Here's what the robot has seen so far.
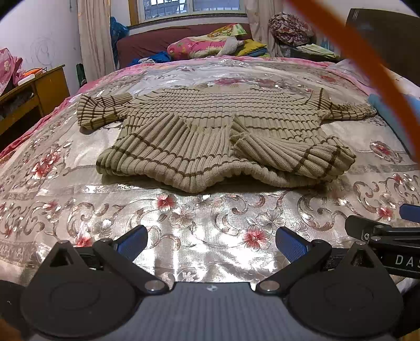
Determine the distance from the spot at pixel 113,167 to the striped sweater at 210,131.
~15.5 cm
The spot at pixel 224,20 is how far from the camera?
~165.9 cm
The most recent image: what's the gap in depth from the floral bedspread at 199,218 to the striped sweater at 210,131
~10.4 cm
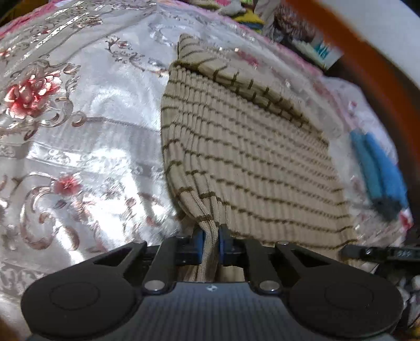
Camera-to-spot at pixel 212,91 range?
~26.0 cm
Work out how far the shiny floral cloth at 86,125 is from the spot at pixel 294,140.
~31.7 cm
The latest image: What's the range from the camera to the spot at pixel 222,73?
~27.2 cm
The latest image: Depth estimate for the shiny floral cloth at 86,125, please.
~16.4 cm
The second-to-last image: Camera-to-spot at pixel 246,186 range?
~21.9 cm
